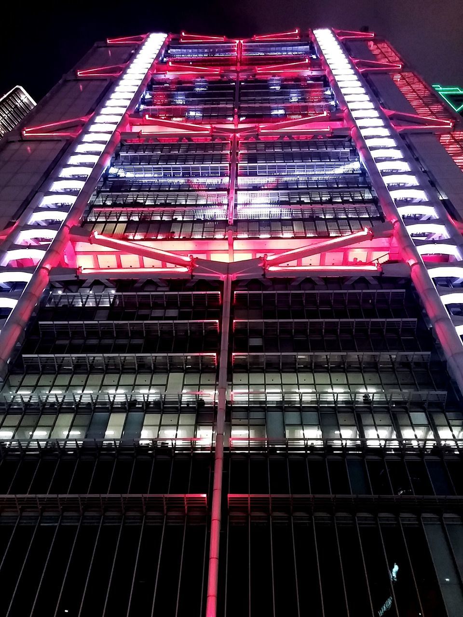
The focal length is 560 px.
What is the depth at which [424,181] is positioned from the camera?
177ft

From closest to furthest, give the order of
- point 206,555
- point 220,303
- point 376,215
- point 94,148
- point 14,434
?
1. point 206,555
2. point 14,434
3. point 220,303
4. point 376,215
5. point 94,148

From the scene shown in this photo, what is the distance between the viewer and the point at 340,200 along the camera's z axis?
5378 cm

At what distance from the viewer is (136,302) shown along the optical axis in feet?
134

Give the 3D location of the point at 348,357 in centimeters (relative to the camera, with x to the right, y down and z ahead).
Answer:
(746, 312, 3541)

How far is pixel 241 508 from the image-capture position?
27.0m

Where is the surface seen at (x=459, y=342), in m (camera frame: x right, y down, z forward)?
(14.07, 2.12, 34.19)

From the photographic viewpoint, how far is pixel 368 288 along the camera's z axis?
41375 millimetres

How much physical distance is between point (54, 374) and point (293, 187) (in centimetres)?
3207

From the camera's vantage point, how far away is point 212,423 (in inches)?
1245

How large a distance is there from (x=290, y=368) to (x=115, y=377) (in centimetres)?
1106

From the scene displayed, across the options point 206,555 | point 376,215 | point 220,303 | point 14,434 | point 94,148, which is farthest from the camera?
point 94,148

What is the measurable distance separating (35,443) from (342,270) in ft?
83.9

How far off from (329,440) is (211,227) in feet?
84.9

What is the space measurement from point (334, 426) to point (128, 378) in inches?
512

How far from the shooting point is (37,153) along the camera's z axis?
209ft

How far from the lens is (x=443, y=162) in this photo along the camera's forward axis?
191 ft

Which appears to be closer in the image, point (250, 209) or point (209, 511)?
point (209, 511)

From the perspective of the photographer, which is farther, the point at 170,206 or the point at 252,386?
the point at 170,206

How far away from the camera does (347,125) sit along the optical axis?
70062 millimetres

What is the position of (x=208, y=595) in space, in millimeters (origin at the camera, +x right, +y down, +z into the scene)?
(-938, 11764, 22734)

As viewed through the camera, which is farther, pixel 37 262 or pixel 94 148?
pixel 94 148

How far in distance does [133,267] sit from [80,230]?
5553mm
